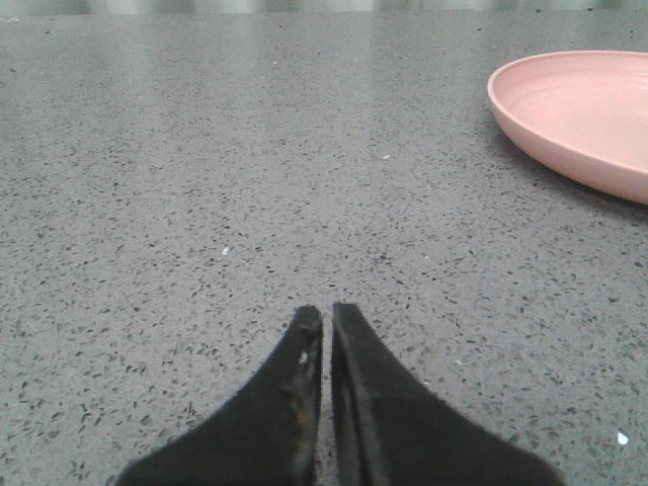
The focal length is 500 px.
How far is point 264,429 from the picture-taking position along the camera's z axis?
0.063 m

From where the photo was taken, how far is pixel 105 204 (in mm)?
254

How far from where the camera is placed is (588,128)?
31.1 centimetres

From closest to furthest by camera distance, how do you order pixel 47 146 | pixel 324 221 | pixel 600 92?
pixel 324 221
pixel 47 146
pixel 600 92

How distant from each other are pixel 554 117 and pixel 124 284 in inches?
10.80

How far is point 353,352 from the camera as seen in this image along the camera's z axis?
0.088m

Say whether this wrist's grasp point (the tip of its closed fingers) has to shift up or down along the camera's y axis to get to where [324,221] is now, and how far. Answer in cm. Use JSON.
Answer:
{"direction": "up", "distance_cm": 3.4}

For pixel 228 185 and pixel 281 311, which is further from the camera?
pixel 228 185

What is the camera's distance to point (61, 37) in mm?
532

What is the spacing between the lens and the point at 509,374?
165 millimetres

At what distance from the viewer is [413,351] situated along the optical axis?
173 millimetres

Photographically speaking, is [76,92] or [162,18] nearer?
[76,92]

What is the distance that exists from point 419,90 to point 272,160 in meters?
0.155

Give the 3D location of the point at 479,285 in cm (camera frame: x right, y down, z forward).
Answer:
(6.2, 2.5, 20.0)

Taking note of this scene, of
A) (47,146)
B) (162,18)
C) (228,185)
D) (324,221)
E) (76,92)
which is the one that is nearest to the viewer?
(324,221)

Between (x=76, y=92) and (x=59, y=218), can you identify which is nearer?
(x=59, y=218)

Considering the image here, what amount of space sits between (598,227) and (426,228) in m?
0.079

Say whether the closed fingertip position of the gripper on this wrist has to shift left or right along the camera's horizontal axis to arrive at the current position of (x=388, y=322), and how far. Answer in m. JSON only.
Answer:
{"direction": "right", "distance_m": 0.024}

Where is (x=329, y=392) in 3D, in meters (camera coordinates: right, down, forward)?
(0.001, 0.036, 0.107)

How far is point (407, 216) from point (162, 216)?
0.119m

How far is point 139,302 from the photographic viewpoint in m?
0.194

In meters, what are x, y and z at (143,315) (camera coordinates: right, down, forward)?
(-0.068, 0.035, 0.188)

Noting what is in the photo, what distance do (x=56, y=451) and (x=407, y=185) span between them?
0.628 ft

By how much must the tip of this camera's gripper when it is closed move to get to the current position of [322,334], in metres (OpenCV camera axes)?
(0.000, -0.012, -0.020)

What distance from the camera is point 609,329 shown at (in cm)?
18.0

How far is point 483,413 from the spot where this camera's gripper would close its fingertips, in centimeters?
6.6

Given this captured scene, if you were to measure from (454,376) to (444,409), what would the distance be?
101 mm
